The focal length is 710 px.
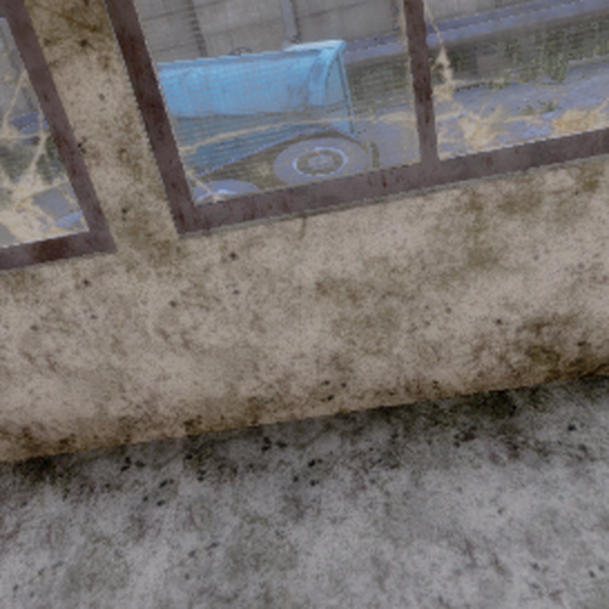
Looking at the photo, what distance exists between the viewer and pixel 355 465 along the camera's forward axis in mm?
2395

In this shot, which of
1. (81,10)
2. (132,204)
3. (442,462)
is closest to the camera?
(81,10)

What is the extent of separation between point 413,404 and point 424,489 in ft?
1.26

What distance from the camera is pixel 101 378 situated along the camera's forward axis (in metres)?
2.49

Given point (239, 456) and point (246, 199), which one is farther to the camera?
point (239, 456)

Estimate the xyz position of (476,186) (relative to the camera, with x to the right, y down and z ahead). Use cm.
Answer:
(50, -35, 212)

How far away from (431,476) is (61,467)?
4.44 ft

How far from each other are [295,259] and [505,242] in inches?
25.4

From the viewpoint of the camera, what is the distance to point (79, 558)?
7.45 ft

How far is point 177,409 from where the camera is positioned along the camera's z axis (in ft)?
8.48

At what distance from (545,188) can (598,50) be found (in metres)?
18.5

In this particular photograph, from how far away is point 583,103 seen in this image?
16.2m

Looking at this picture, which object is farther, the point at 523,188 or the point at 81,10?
the point at 523,188

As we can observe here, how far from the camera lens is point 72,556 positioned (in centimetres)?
229

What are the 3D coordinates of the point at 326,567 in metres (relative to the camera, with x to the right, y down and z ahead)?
(0.06, 0.75, 2.10)

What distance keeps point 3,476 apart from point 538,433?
192 cm

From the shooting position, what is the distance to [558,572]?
1.97 m

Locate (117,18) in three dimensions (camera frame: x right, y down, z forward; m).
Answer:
(-0.50, -0.76, 1.84)

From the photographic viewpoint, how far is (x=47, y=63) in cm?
188

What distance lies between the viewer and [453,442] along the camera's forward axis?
240 centimetres

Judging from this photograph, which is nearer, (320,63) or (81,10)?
(81,10)

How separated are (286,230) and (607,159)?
3.11 ft

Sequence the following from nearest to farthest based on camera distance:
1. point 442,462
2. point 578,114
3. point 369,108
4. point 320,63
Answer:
point 442,462 → point 320,63 → point 578,114 → point 369,108
